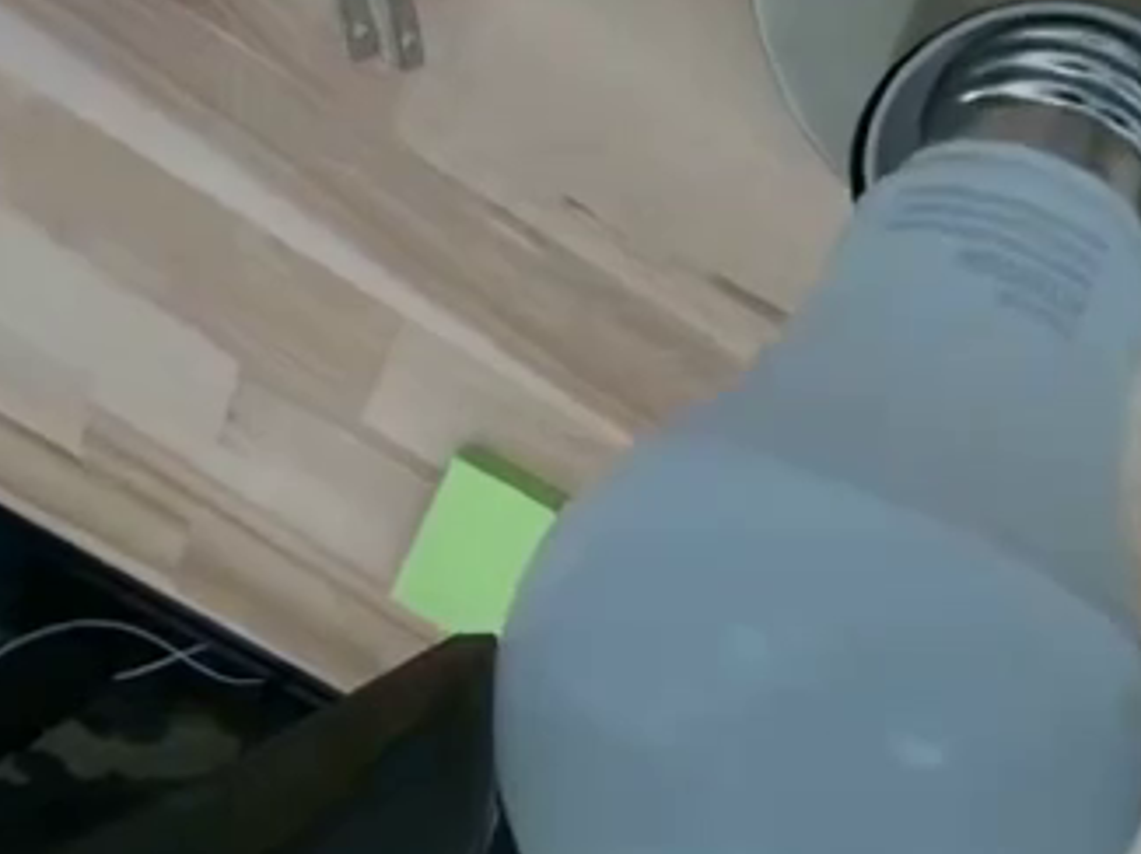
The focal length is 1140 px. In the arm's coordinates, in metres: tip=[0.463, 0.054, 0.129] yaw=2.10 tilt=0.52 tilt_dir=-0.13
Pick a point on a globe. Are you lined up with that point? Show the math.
Globe: pixel (614, 645)
Where the gripper would land: (1028, 112)
Error right in the picture ~ -0.013 m
Error up in the picture ~ 0.021 m, after correcting for the viewing angle (in raw pixels, the point is below the landing spot)
Picture right, in the arm's axes = (cos(yaw), sin(yaw)) = (cos(2.10), sin(2.10)) = (-0.505, 0.863)
Picture up, in the arm's axes = (-sin(yaw), cos(yaw)) = (-0.863, -0.505)
Move = error right * picture right + error up * picture up = -0.013 * (-0.505, 0.863) + 0.021 * (-0.863, -0.505) = (-0.012, -0.022) m
Target = tip + move = (0.463, 0.054) + (-0.012, -0.022) = (0.451, 0.032) m
Distance to move = sqrt((-0.012)**2 + (-0.022)**2) = 0.025 m
Lined up (within 0.02 m)? 0.025 >= 0.02, so no
